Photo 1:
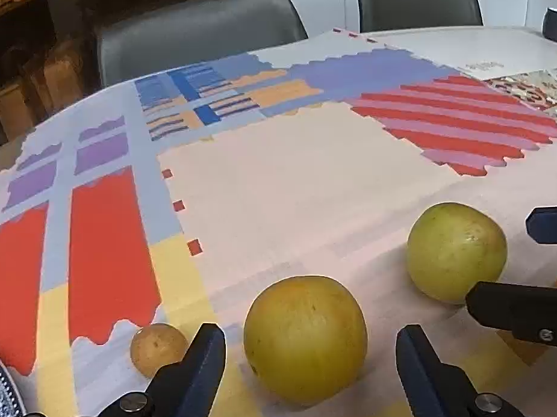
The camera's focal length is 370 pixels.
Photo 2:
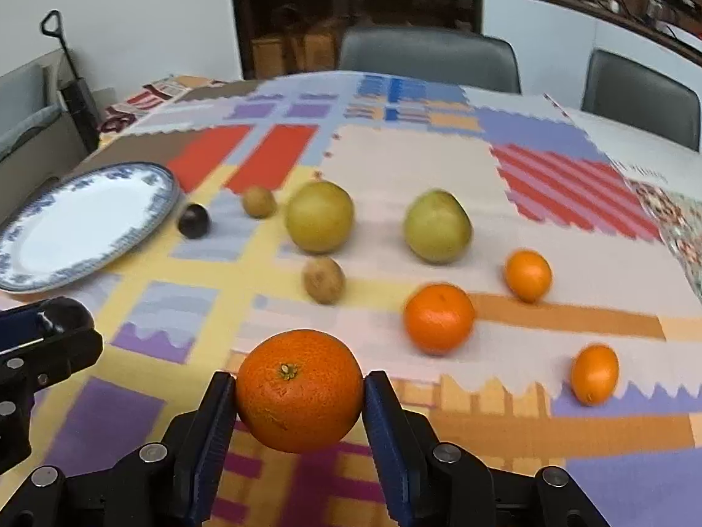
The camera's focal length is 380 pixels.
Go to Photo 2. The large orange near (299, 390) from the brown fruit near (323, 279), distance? Roughly 129 millimeters.
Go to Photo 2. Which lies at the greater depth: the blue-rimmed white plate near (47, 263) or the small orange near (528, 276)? I'd go with the blue-rimmed white plate.
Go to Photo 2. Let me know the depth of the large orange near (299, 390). Maybe 103 millimeters.
